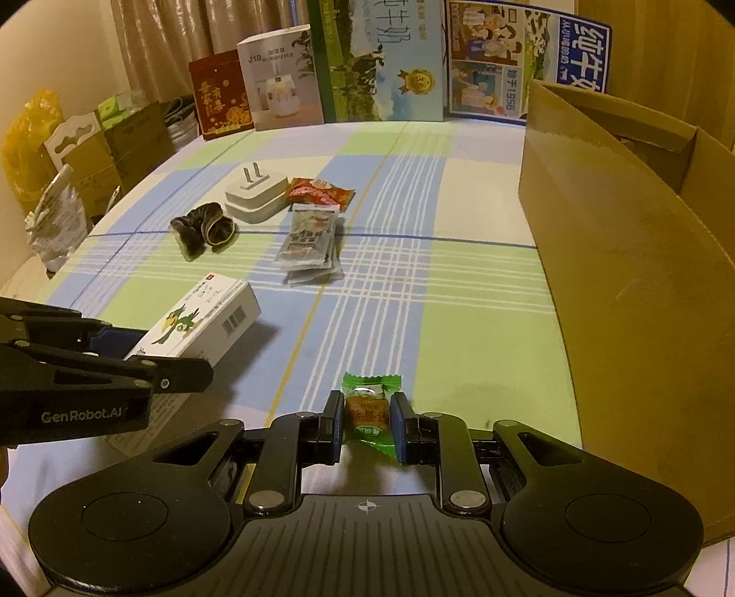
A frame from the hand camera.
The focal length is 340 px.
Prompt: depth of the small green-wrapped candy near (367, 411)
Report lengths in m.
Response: 0.137 m

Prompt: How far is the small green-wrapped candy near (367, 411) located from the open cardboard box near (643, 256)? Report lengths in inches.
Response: 5.1 in

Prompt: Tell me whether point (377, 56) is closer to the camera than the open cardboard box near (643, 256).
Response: No

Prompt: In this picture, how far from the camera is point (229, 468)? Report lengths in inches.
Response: 2.9 in

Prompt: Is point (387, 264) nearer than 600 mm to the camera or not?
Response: Yes

